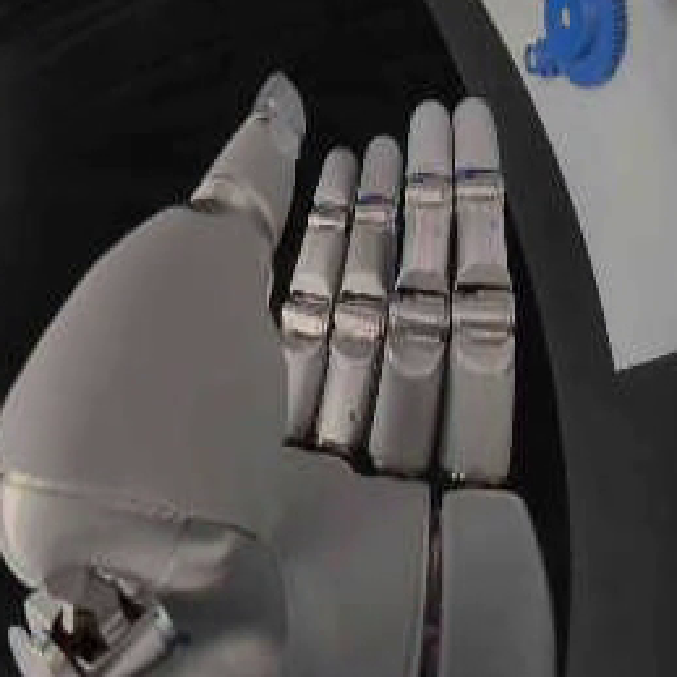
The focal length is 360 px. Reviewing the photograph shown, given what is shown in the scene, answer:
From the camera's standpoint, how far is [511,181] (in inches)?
12.22

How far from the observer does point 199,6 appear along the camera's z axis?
0.74 metres

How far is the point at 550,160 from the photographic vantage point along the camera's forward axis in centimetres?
24.0

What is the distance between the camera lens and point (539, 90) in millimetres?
223

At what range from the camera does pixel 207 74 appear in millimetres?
705

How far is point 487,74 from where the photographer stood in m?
0.30

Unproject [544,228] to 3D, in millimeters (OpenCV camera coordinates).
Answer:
(174, -62, 269)

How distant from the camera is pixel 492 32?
0.26m

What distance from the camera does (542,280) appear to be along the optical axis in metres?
0.29

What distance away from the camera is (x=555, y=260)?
263mm

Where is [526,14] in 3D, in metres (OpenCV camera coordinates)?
(0.156, -0.177, 0.205)
